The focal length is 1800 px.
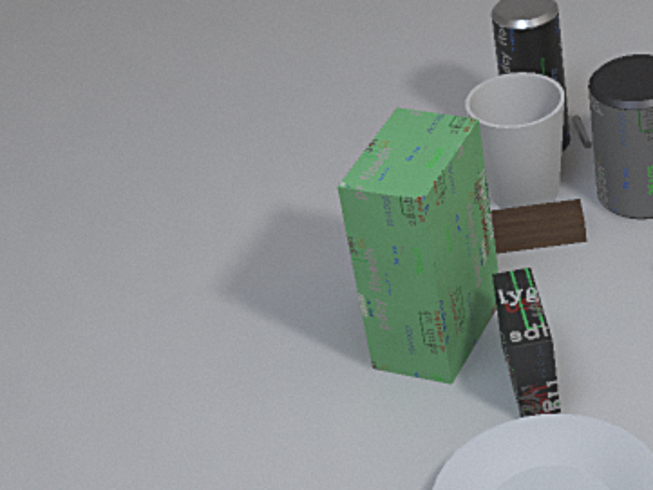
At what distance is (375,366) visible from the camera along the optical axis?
1294 millimetres

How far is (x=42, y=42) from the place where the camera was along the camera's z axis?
68.92 inches

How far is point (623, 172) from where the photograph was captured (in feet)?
4.460

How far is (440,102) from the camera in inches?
61.50

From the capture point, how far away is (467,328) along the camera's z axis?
1.280 m

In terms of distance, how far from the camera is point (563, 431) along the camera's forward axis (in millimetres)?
1194

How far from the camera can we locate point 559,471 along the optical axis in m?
1.180

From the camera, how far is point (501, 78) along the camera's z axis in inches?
55.63
